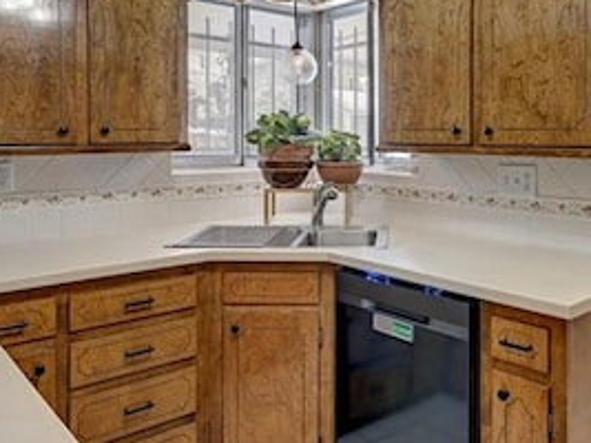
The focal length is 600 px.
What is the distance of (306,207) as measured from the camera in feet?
10.7

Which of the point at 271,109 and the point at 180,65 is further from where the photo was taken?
the point at 271,109

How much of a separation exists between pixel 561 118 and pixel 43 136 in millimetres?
1895

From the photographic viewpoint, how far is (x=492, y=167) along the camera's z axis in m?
2.50

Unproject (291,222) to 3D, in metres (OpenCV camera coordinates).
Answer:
(0.00, -0.01, 2.98)

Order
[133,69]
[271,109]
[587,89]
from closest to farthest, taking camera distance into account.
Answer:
[587,89] → [133,69] → [271,109]

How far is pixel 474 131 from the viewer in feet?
7.05

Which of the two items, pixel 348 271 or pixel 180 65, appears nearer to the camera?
pixel 348 271

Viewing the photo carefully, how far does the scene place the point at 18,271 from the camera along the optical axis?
212cm

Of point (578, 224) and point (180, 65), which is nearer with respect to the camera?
point (578, 224)

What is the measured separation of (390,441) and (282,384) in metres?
0.47

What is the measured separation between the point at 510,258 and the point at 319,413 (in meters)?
0.93

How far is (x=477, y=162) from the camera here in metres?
2.57

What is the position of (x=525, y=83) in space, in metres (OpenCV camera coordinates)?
(0.80, -0.48, 1.94)

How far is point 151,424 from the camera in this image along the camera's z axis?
2361 millimetres

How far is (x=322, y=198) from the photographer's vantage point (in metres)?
2.65

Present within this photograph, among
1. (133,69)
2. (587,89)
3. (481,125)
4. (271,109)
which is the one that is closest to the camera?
(587,89)

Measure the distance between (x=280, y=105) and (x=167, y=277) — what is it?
1387mm

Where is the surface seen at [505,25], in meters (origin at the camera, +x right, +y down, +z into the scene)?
(0.75, -0.69, 1.97)

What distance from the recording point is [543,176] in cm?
230

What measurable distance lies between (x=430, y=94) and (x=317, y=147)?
62cm

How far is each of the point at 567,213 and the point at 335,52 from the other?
5.56 feet

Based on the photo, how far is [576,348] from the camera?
1591 millimetres
